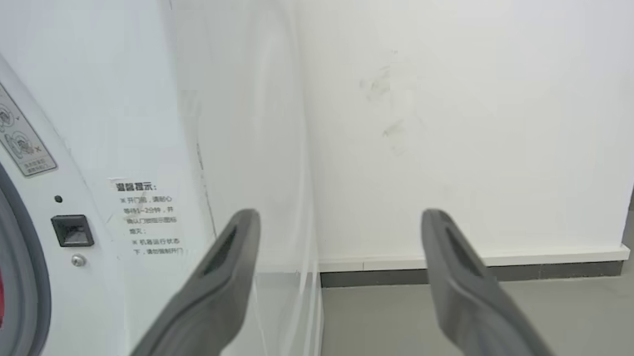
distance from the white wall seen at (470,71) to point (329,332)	591 mm.
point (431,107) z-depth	814 mm.
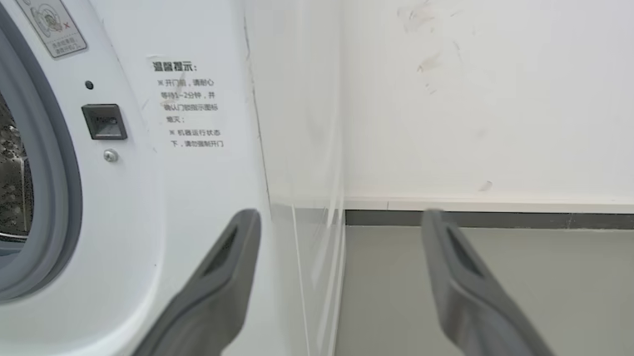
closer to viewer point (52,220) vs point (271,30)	Point (271,30).
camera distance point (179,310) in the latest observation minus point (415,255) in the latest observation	-783 mm.
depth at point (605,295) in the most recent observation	718 mm.
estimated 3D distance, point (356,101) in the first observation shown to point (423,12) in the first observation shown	201 mm.
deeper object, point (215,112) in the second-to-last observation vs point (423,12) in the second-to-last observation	Point (423,12) in the second-to-last observation.
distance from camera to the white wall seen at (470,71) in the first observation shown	781 mm.
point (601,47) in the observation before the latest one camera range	738 mm.
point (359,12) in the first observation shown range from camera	770 mm.
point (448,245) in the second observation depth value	95 mm.
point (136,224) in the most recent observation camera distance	290 mm.
